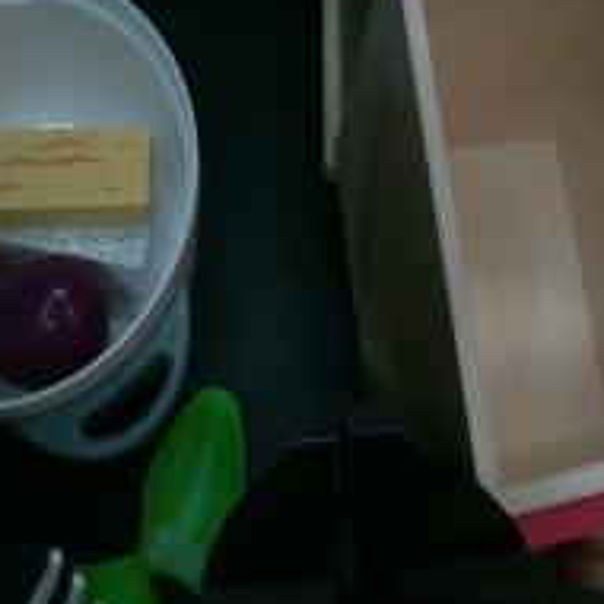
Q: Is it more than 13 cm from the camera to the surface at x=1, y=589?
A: Yes
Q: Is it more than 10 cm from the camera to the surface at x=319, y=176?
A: Yes
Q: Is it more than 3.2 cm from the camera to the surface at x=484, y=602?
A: Yes
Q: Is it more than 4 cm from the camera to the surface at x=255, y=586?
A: Yes
